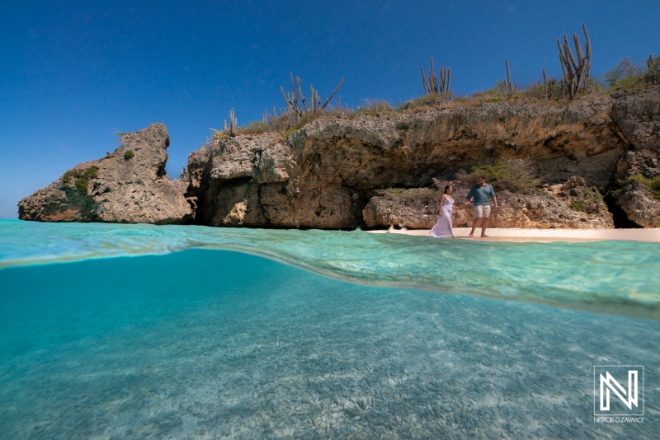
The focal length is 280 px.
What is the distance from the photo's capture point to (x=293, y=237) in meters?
7.80

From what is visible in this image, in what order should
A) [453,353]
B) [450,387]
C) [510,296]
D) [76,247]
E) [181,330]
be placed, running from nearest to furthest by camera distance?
1. [450,387]
2. [453,353]
3. [181,330]
4. [510,296]
5. [76,247]

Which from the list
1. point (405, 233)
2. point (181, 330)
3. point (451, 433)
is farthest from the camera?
point (405, 233)

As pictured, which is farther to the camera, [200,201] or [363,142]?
[200,201]

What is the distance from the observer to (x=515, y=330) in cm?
260

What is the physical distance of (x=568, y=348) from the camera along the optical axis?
2.23 meters

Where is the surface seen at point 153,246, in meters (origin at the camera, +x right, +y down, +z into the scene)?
(-3.68, 0.56, 5.82)

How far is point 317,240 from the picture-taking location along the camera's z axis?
24.3 feet

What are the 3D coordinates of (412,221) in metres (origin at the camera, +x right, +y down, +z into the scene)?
(3.24, 0.05, 10.91)

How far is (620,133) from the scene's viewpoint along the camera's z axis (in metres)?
10.2

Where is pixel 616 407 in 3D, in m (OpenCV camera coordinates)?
(1.62, 1.06, 1.58)

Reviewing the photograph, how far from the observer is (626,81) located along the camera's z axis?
1082 centimetres

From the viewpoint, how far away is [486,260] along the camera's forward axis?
4.73 metres

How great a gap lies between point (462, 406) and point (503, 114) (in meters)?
11.9

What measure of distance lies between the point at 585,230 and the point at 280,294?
9.61 m

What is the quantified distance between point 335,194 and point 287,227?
271cm

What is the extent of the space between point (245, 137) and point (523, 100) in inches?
464

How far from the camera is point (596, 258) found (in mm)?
4270

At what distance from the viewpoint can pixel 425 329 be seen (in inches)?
106

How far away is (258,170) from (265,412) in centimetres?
1151

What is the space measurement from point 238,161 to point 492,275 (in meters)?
11.2

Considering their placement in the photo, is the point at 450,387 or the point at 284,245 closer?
the point at 450,387

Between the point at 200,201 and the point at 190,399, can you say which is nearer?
the point at 190,399
